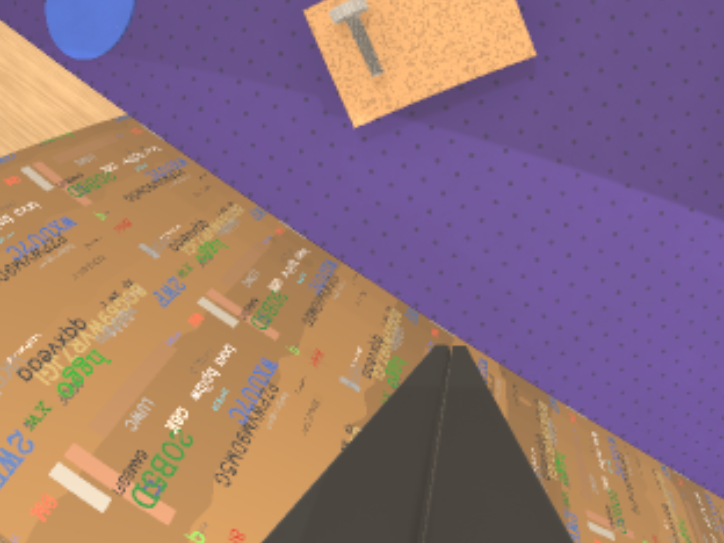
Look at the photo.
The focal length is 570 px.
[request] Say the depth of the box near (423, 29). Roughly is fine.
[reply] Somewhere near 34 cm.
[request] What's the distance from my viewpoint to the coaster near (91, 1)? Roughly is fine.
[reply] Approximately 39 cm.
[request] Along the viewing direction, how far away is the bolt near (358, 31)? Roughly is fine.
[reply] That's 33 cm.
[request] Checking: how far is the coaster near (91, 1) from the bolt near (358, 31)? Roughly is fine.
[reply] ~24 cm
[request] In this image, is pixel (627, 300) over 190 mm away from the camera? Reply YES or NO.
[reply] YES
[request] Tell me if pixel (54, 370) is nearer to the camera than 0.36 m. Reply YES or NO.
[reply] NO
